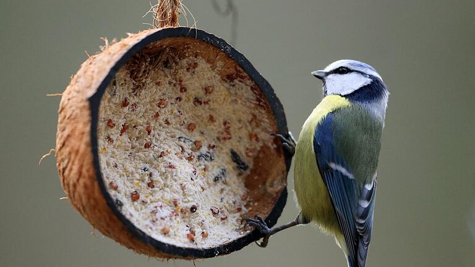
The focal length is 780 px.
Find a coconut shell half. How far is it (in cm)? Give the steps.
Pixel: (167, 133)
Opposite edges: (78, 72), (273, 224)
Span in the image = √((273 − 78)² + (224 − 72)²) = 247 px
Real span ≈ 10.6 cm
Distance from the camera = focal length × real span ÷ span in the image = 780 × 10.6 ÷ 247 = 33.5 cm
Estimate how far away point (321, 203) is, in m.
0.365
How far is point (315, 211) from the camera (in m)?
0.369
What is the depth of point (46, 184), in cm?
49.1
